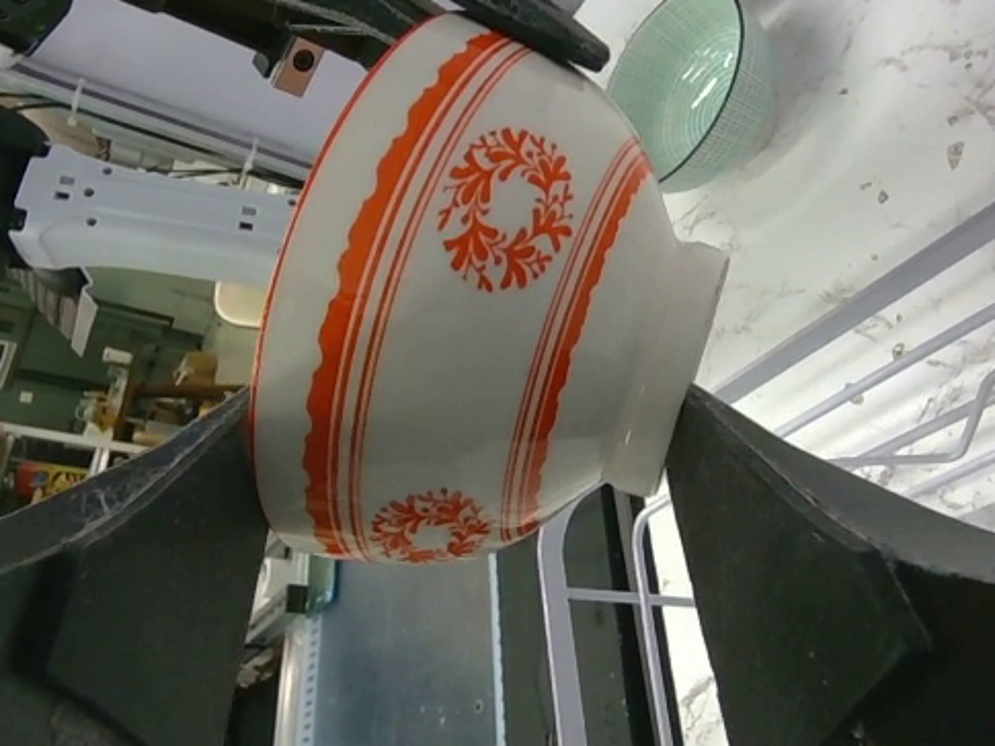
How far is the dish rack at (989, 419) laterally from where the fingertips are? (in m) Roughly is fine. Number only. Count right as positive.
0.18
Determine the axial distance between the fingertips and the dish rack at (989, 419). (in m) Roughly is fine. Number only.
0.06
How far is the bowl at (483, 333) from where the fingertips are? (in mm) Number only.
34
